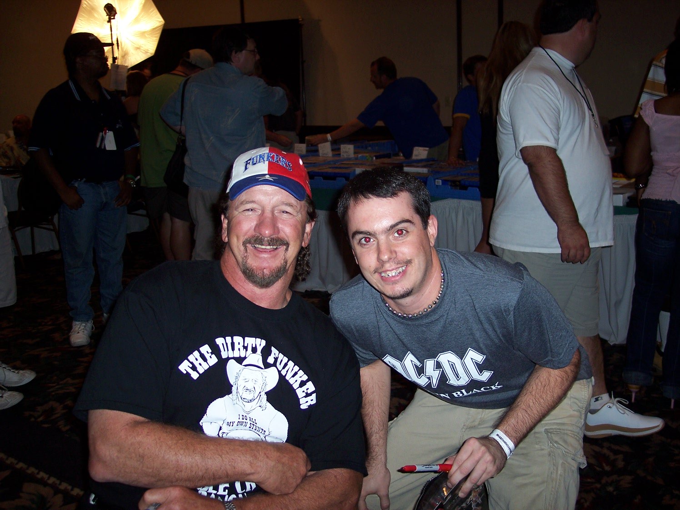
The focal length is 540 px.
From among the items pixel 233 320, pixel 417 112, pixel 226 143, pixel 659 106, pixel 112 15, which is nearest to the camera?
pixel 233 320

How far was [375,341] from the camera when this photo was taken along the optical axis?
1633 mm

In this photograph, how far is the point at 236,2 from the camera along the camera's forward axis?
10.3 metres

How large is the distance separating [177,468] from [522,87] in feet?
6.15

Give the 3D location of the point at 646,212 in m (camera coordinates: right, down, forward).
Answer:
(1.49, -0.20, 2.62)

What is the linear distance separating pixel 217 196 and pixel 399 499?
2243 millimetres

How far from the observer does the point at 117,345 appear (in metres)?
1.26

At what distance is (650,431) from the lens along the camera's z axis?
2500 millimetres

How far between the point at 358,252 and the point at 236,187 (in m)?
0.41

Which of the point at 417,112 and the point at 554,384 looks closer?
the point at 554,384

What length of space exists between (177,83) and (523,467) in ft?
12.1

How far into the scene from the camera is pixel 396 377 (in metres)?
3.23

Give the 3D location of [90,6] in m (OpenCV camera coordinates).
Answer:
(-3.09, -3.08, 6.67)

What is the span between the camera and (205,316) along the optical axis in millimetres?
1370

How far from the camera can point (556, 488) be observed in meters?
1.53

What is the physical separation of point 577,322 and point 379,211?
129cm

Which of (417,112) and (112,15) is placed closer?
(417,112)

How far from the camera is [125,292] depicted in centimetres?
137

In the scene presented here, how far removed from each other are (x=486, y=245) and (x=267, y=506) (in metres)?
2.48

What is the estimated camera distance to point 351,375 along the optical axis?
59.1 inches

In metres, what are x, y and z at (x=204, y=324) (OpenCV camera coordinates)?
(-0.34, 0.17, 1.36)

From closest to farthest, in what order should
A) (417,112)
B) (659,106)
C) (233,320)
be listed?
(233,320) → (659,106) → (417,112)
